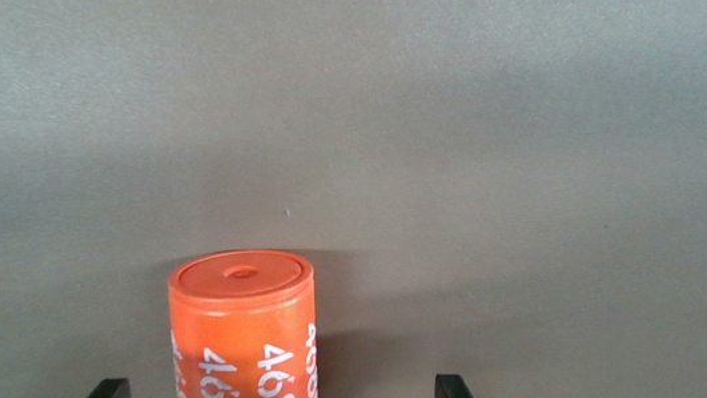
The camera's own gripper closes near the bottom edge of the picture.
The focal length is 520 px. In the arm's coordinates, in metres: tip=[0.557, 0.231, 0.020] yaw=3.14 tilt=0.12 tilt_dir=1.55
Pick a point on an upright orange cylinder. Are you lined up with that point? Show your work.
Upright orange cylinder: pixel (244, 380)
Spot straight below the gripper: (285, 388)
Offset right in the picture ≈ -0.012 m
Offset up in the picture ≈ 0.010 m
Picture right, in the arm's axes = (cos(yaw), sin(yaw)) = (cos(3.14), sin(3.14)) = (-1.000, 0.002)
Picture up, in the arm's axes = (-sin(yaw), cos(yaw)) = (-0.002, -1.000)
Move = offset right · picture right + offset up · picture up = -0.012 · (-1.000, 0.002) + 0.010 · (-0.002, -1.000) = (0.012, -0.010) m
Target = tip + move = (0.557, 0.231) + (0.012, -0.010) = (0.569, 0.221) m
Distance to move = √(0.012² + (-0.010)²) = 0.016 m
Lined up (within 0.02 m)? 0.016 < 0.02, so yes
